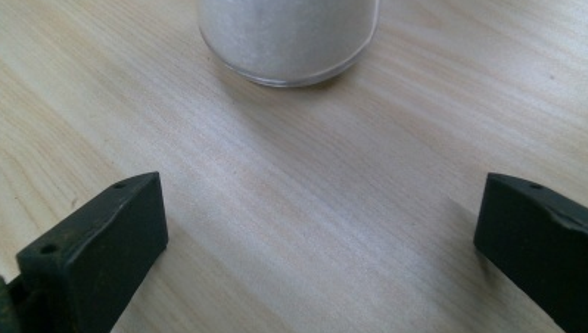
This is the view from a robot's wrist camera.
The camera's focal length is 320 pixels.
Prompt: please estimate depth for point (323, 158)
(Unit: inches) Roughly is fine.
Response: Around 6 inches.

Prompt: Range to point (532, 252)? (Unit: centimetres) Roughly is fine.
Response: Around 8 centimetres.

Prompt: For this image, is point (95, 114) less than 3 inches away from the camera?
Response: No.

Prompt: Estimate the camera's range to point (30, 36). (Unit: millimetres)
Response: Around 176 millimetres.

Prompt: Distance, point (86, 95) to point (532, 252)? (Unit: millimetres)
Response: Around 188 millimetres.

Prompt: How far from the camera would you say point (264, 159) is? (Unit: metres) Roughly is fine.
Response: Around 0.14 metres.

